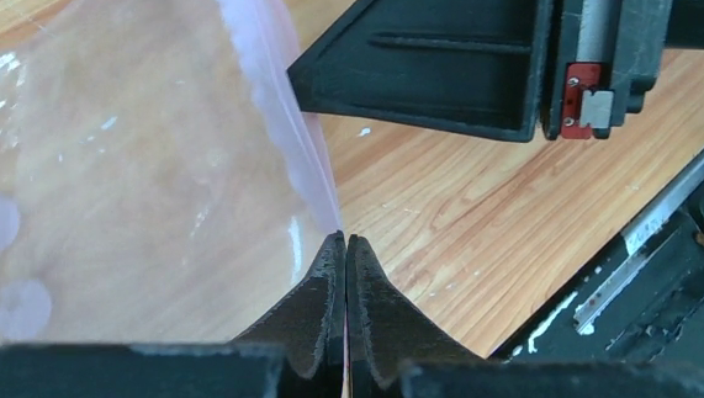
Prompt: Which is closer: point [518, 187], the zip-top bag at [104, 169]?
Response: zip-top bag at [104, 169]

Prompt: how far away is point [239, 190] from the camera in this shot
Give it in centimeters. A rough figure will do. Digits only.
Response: 26

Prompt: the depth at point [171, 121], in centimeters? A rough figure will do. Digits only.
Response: 25

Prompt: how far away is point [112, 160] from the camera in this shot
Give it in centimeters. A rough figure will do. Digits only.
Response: 25

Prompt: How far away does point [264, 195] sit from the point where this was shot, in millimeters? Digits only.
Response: 264

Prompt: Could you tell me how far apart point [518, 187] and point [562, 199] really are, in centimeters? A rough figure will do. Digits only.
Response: 3

